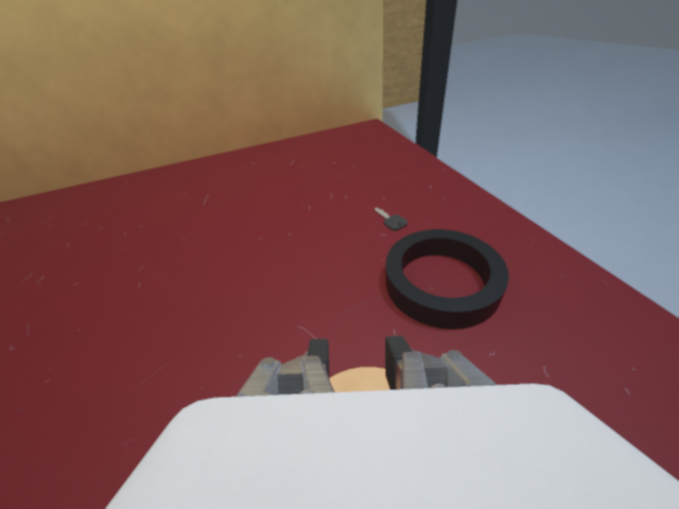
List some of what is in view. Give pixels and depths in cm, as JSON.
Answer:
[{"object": "key", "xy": [393, 221], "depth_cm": 35.8}]

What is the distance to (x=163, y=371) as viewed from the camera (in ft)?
0.798

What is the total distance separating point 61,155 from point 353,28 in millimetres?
536

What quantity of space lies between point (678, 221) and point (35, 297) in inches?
75.75

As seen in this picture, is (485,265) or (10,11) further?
(10,11)

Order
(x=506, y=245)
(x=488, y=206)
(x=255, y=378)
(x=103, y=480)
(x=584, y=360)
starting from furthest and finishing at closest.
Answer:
(x=488, y=206)
(x=506, y=245)
(x=584, y=360)
(x=103, y=480)
(x=255, y=378)

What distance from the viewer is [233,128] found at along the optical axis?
0.557m

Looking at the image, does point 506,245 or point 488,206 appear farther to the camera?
point 488,206

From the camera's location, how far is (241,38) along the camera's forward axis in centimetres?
48.1

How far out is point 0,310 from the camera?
0.313 meters

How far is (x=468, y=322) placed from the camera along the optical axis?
0.242 m

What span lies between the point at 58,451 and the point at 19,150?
50.7 centimetres

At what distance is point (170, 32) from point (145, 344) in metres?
0.457

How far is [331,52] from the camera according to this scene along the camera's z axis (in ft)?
1.755

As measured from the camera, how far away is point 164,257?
0.354 meters

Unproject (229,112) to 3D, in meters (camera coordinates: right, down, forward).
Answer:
(-0.197, -0.254, 0.539)

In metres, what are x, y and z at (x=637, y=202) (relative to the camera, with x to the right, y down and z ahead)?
(1.316, -0.232, 1.331)

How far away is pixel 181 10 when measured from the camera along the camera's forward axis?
1.437ft
